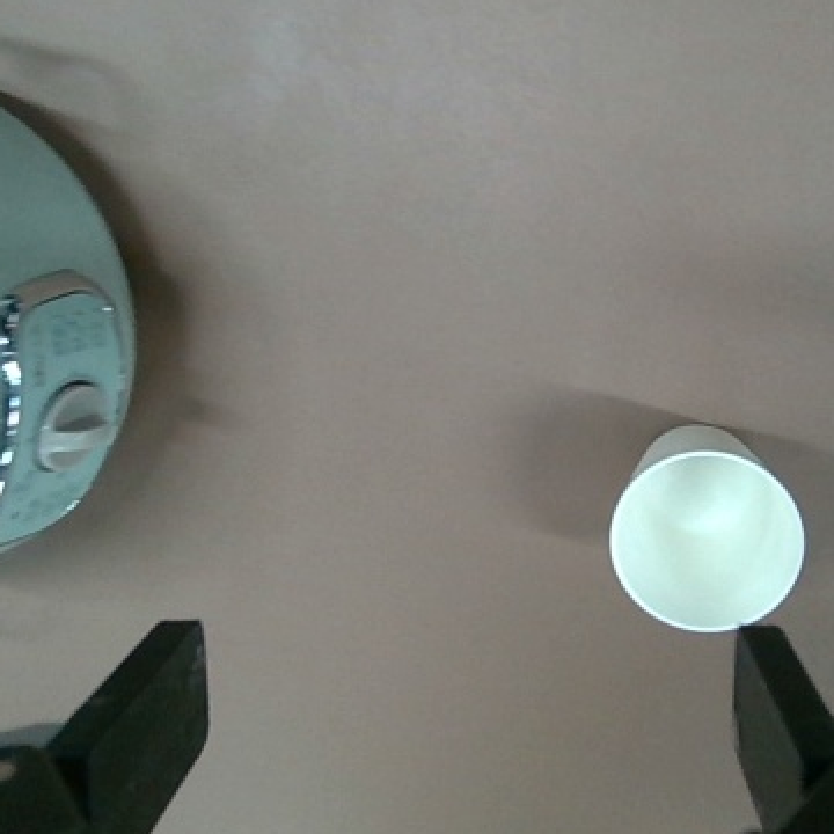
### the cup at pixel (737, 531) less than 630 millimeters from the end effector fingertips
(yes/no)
Yes.

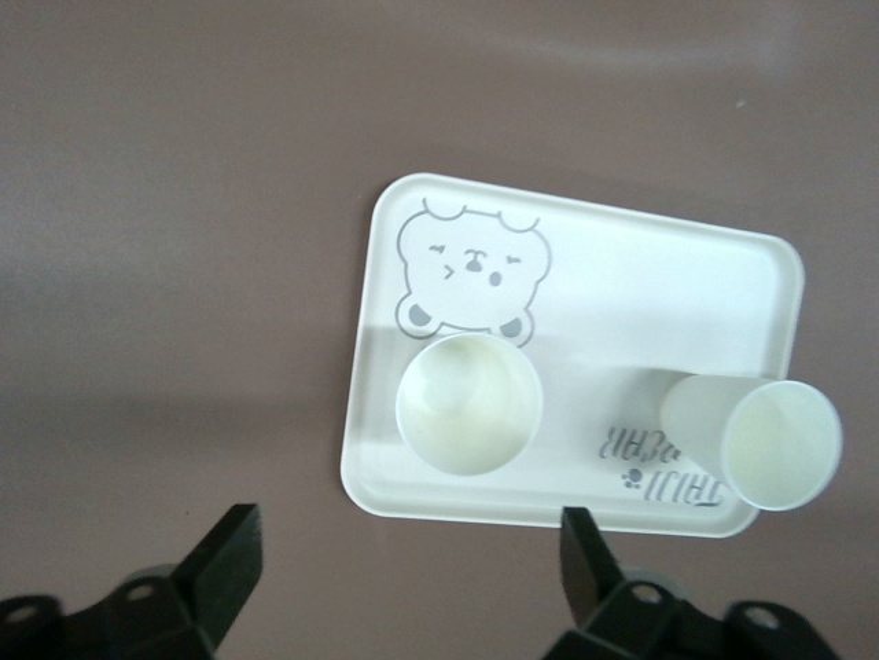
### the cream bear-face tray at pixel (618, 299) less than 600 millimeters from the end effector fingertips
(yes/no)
Yes.

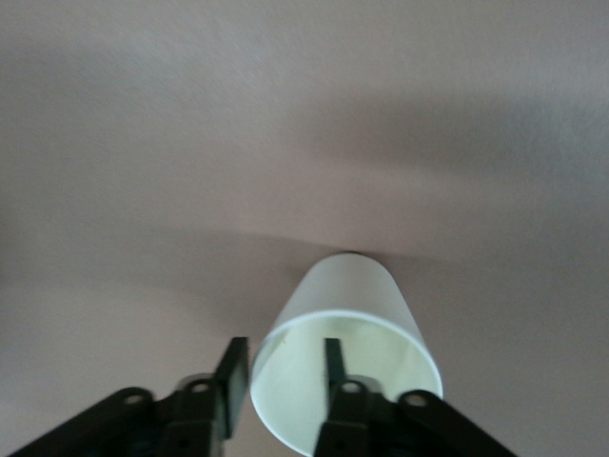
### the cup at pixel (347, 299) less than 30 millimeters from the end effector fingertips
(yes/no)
No.

